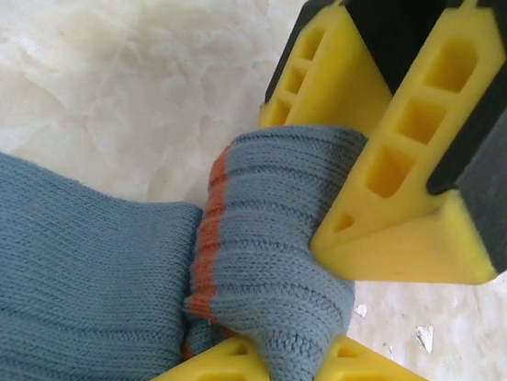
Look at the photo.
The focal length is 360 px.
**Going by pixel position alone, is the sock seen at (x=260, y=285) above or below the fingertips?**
above

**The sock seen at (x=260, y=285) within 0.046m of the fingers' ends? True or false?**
true

